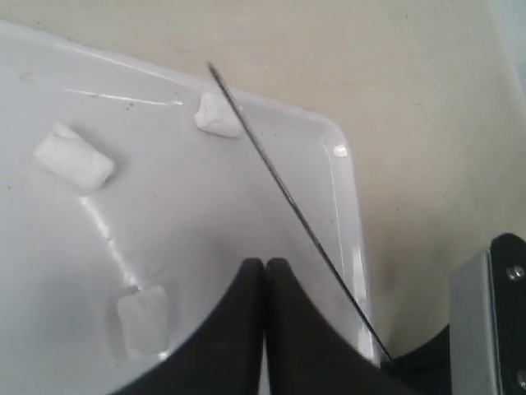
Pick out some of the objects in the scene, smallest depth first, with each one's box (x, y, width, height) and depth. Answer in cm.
white marshmallow: [34, 124, 81, 68], 16.9 cm
white marshmallow: [117, 286, 52, 74], 18.0 cm
white plastic tray: [0, 21, 376, 374], 20.5 cm
white marshmallow: [194, 92, 49, 45], 22.6 cm

